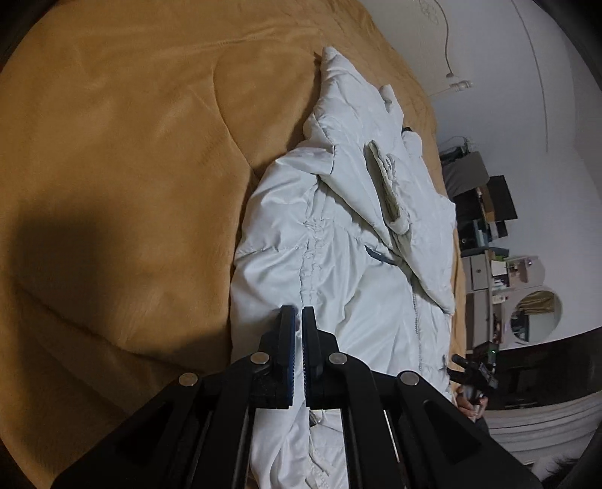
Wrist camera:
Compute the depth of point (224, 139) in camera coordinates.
I'd say 12.7 centimetres.
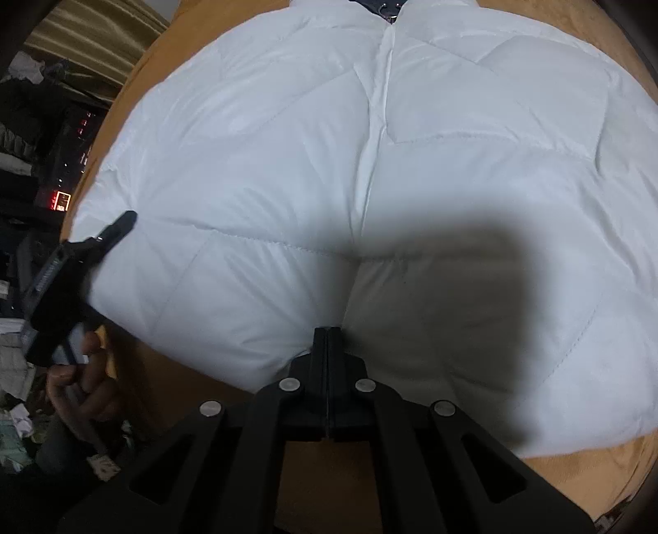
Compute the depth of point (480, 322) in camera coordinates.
I'd say 9.6 centimetres.
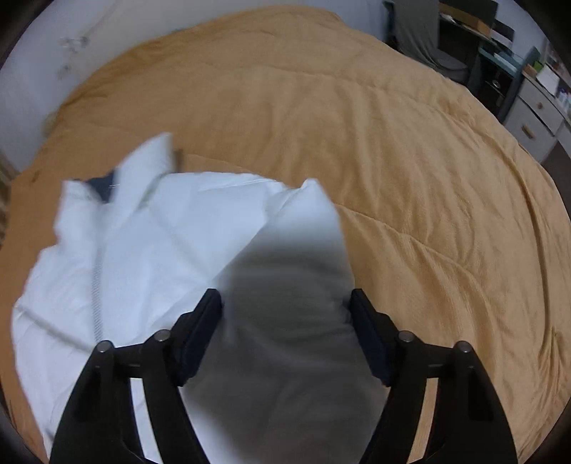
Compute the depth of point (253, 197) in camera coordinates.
I'd say 17.7 centimetres.
